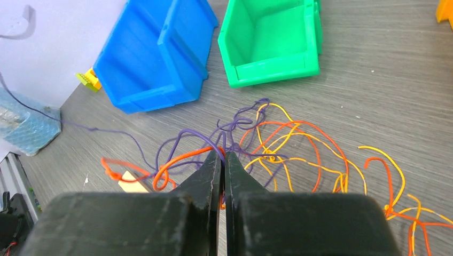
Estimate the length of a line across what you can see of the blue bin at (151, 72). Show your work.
True span ≈ 17.9 cm
Edge pixels: (99, 56), (207, 56)
Span in pixels = 207 - 99 = 108 px
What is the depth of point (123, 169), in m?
0.389
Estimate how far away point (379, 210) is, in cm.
3.4
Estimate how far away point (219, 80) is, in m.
0.387
